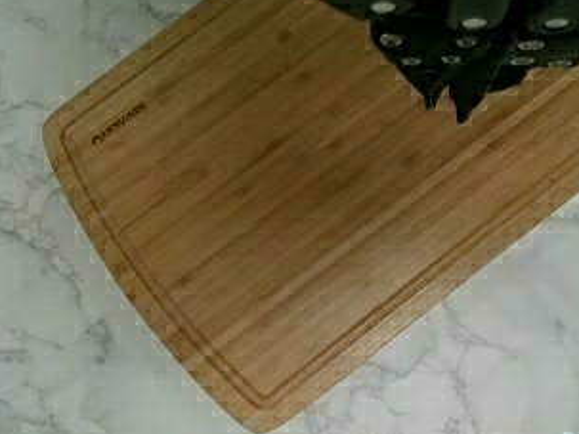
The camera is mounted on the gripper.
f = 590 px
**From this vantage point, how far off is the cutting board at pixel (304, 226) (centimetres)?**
approx. 45 cm

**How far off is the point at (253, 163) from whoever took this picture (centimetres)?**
approx. 46 cm

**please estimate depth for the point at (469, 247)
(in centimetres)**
approx. 44 cm

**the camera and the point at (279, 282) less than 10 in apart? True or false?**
false

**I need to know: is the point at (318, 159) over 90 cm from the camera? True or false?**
false

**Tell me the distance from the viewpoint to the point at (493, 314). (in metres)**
approx. 0.44 m

